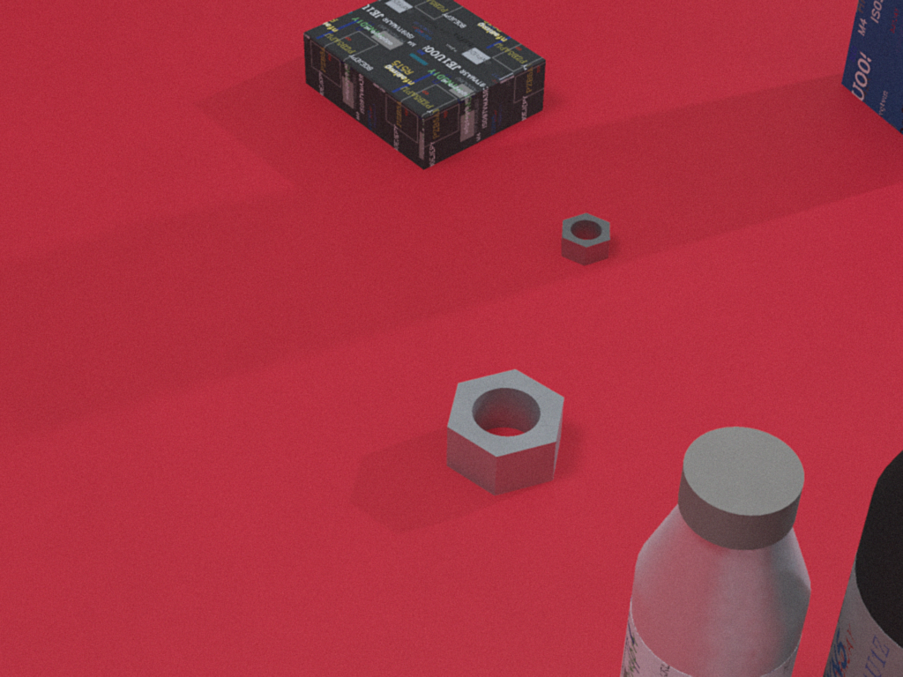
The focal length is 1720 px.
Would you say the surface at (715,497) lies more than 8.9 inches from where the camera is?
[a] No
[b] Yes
b

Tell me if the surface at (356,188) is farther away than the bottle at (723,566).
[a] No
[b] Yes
b

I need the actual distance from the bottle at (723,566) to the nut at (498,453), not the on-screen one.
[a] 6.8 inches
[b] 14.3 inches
a

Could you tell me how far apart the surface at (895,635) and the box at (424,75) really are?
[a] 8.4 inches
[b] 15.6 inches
b

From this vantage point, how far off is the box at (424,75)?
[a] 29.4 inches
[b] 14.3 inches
a

